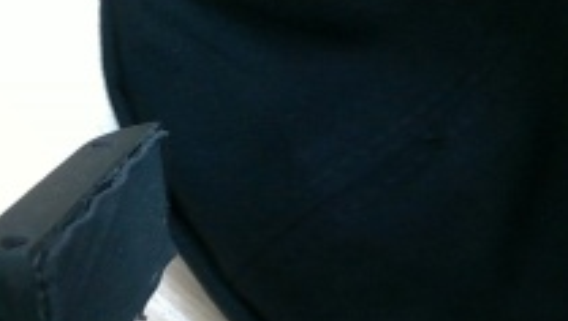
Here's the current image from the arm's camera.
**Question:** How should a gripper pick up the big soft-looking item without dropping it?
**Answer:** Pinch a fold or the edge of the fabric firmly, then lift it slowly.

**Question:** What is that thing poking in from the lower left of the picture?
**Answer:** It looks like one of the gripper's fingers, dark grey with a rough edge.

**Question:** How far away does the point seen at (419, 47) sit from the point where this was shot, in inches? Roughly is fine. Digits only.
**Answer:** 5

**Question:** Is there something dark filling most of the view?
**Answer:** Yes, there is.

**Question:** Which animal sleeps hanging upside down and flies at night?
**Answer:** A bat.

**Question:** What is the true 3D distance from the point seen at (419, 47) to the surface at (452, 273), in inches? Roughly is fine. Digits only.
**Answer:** 2

